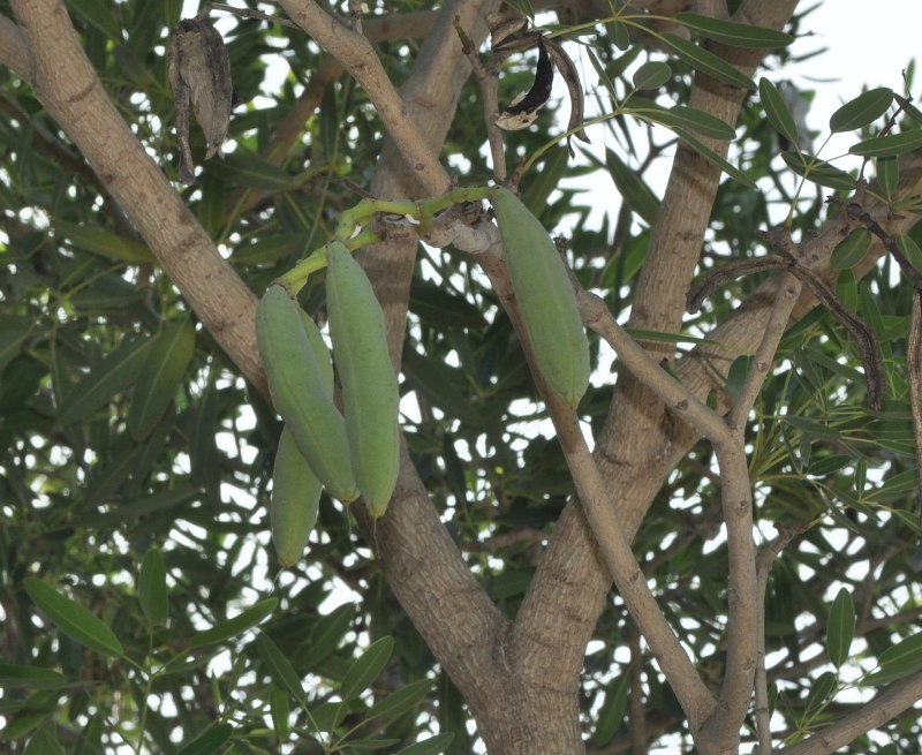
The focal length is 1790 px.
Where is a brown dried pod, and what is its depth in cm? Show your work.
Location: (202, 85)
Edges: (194, 180), (197, 19)
Size in pixels = sqrt((197 - 194)^2 + (180 - 19)^2) = 161 px
True size ≈ 7.7 cm
Distance = focal length * true size / size in pixels = 1790 * 7.7 / 161 = 85.6 cm
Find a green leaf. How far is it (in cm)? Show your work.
Location: (734, 31)
Edges: (675, 20), (791, 43)
Size in pixels = sqrt((791 - 675)^2 + (43 - 20)^2) = 118 px
True size ≈ 6.6 cm
Distance = focal length * true size / size in pixels = 1790 * 6.6 / 118 = 100.1 cm
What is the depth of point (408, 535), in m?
1.160
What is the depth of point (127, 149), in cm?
105.3
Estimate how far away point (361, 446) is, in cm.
70.9
